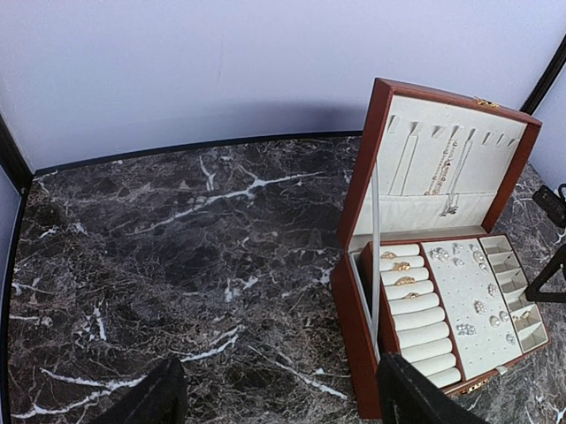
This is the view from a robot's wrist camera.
Q: how far till the fingertips are even with the lid
In mm, please. Digits only.
A: 212
Q: In which direction and by how much should the end effector translate sideways to align with the lid (mm)? Digits only. Use signs: + is right.
A: 173
